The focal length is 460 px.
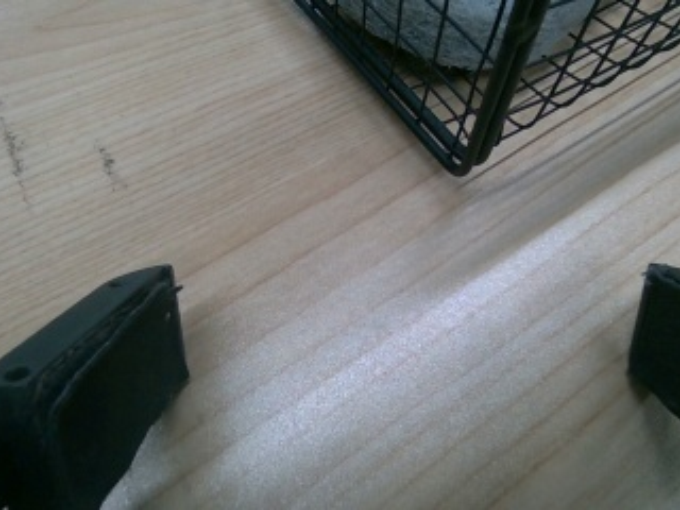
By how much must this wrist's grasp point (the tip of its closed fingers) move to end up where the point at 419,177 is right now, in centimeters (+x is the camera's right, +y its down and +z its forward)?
(0.7, -2.7, 0.5)

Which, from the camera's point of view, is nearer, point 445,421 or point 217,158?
point 445,421

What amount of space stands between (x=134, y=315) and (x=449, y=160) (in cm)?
7.7

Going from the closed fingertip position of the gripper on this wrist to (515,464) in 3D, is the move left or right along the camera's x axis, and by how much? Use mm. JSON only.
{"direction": "right", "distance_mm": 20}

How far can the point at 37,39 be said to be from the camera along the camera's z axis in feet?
0.480

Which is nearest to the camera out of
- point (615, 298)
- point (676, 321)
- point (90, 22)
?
point (676, 321)

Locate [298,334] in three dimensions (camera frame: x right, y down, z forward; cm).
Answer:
(-0.9, 1.7, 10.1)

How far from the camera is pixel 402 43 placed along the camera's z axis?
0.389ft

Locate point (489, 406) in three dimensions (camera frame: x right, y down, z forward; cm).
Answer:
(3.0, 3.1, 9.2)

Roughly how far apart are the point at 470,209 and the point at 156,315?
7.5cm

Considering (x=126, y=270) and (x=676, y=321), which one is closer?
(x=676, y=321)

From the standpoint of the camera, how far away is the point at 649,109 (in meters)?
0.125

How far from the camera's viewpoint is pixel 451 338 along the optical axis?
0.098 m

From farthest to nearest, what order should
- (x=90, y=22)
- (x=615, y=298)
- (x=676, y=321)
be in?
(x=90, y=22) → (x=615, y=298) → (x=676, y=321)

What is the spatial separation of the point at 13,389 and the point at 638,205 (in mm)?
128

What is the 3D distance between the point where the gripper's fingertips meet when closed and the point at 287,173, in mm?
40

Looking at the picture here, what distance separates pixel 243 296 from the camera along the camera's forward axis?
0.344ft

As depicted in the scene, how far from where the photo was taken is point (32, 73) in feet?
0.459

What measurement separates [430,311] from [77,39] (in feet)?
0.448

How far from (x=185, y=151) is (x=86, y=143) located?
28 millimetres

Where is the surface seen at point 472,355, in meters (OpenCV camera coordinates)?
(0.028, 0.021, 0.097)

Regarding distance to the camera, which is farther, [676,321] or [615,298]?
[615,298]

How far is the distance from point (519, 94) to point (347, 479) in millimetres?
109

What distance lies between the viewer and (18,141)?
12.8 centimetres

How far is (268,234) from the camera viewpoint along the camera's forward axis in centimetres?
11.2

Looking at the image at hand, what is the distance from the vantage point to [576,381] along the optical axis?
3.66 inches

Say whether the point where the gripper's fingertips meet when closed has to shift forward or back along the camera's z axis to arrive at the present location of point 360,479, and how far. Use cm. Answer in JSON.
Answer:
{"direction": "back", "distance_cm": 2.6}
